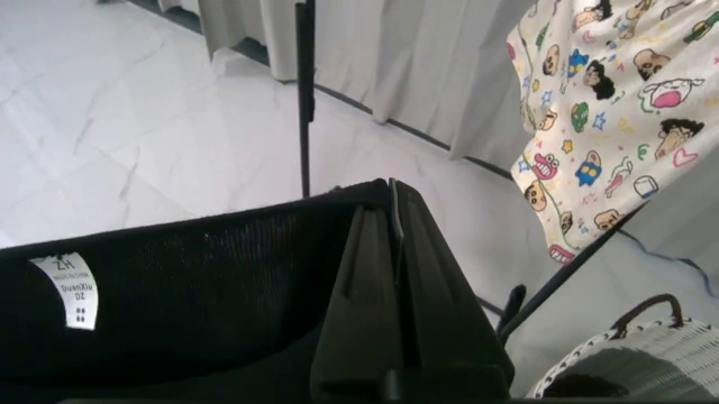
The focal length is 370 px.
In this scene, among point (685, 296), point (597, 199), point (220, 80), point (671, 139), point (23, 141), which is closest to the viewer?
point (671, 139)

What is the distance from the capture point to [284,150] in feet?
4.996

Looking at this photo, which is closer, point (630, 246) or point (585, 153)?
point (585, 153)

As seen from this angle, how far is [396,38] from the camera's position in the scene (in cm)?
140.8

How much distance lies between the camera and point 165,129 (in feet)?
5.083

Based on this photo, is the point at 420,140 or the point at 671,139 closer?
the point at 671,139

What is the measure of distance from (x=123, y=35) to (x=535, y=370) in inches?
97.84

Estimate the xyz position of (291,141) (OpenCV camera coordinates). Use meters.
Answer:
(-0.274, -0.261, 1.562)

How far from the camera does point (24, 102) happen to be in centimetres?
158.2

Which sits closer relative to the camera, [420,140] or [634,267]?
[634,267]

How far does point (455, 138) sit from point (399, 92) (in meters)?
0.313

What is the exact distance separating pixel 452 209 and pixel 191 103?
1.249m

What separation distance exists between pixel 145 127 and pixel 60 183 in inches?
15.11

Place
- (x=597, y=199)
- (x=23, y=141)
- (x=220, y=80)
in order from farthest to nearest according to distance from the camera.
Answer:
1. (x=220, y=80)
2. (x=23, y=141)
3. (x=597, y=199)

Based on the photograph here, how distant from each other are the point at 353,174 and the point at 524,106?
81.3 centimetres

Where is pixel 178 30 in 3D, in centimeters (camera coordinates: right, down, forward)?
(-101.9, -99.0, 208.5)

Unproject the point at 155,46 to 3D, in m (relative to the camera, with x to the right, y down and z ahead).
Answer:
(-1.080, -0.846, 1.960)

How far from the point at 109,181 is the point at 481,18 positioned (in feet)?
4.682

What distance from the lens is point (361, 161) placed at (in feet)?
4.984

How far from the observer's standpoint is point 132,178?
1.356 meters

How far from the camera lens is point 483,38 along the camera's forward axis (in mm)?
1227

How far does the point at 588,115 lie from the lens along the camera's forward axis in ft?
1.774

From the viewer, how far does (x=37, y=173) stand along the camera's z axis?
52.47 inches
